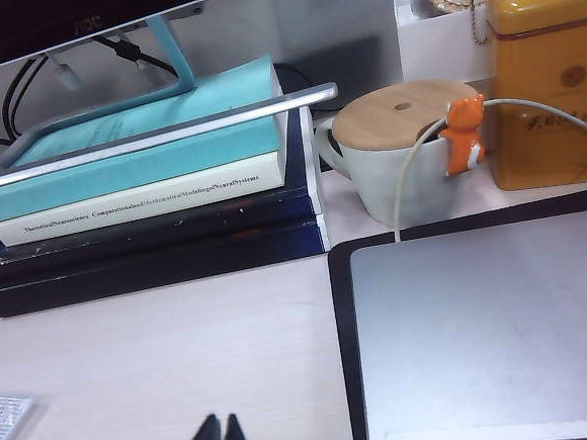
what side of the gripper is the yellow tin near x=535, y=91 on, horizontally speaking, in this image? right
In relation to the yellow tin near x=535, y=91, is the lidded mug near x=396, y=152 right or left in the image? left
